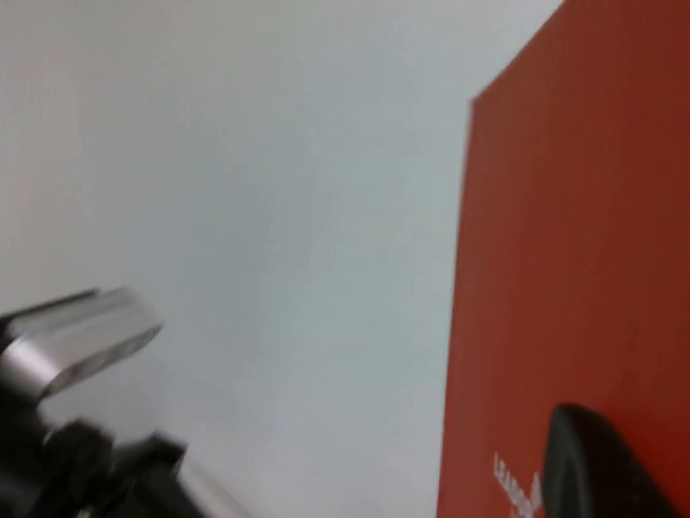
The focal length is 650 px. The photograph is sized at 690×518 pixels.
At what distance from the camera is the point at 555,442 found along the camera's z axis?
0.109m

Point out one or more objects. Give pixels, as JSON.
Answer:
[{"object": "red cover", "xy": [582, 236]}]

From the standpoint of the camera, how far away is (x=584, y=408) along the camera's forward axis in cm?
11.0

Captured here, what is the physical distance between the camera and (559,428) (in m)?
0.107

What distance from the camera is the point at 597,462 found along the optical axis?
90mm

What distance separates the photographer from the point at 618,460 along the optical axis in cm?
9.0

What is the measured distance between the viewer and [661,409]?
96mm

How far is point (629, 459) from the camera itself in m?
0.091
